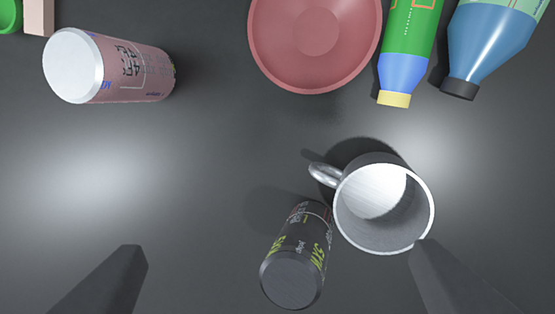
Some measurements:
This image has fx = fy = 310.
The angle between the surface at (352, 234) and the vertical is 1°.
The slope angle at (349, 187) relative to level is 0°.
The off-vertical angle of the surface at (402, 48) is 77°.
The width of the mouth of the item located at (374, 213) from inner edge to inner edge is 82mm.
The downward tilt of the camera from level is 72°.
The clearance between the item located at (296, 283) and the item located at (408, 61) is 129mm.
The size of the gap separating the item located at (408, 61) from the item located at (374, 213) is 50mm.
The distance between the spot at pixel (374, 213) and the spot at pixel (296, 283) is 147mm.
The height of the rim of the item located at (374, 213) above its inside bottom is 69mm.
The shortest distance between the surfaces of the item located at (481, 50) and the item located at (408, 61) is 8mm.
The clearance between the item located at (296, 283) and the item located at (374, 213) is 16mm.
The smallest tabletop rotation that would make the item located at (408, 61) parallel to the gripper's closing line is 80°.
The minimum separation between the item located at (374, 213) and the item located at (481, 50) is 74mm.
